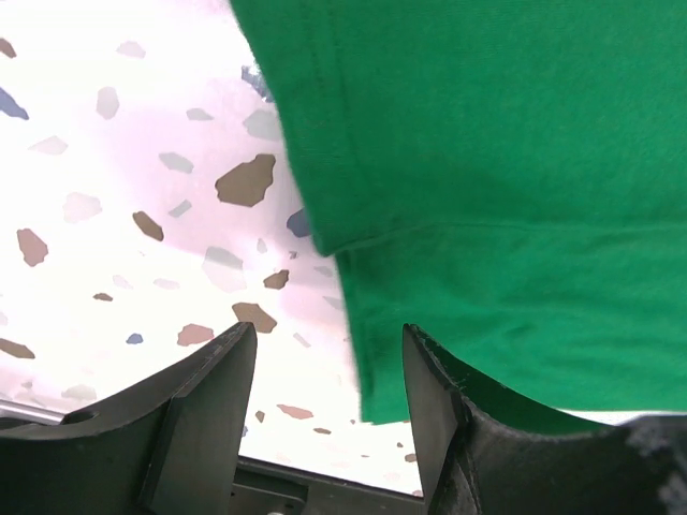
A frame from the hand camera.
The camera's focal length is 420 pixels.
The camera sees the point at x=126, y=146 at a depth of 139 millimetres.
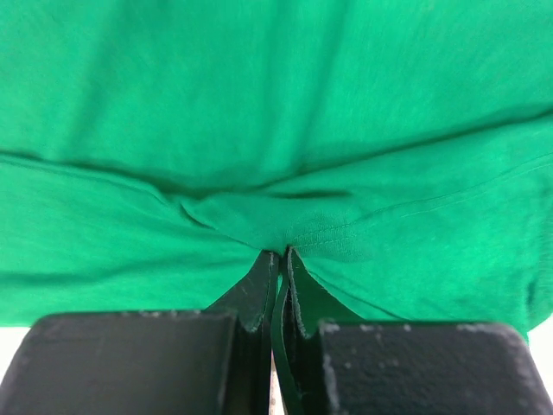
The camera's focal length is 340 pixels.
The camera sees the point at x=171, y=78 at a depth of 143 millimetres.
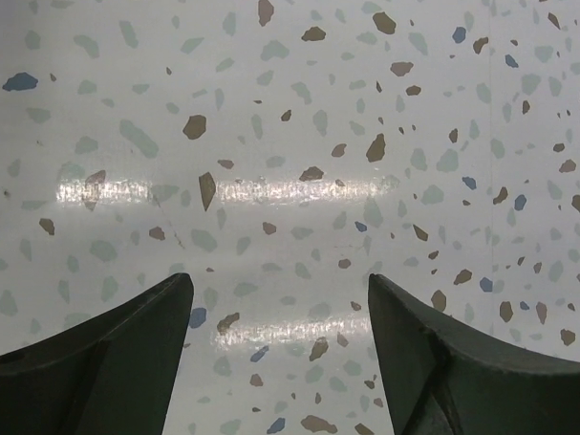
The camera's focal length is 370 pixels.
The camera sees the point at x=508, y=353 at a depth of 72 millimetres.
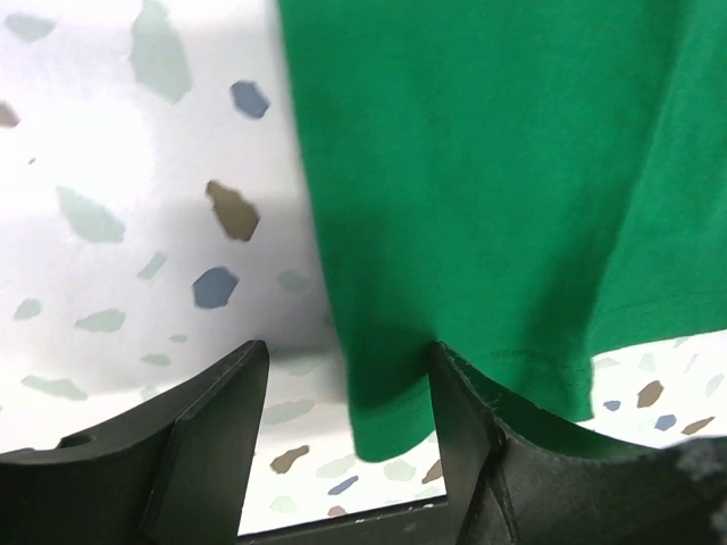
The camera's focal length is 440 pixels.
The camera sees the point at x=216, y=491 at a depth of 98 millimetres.
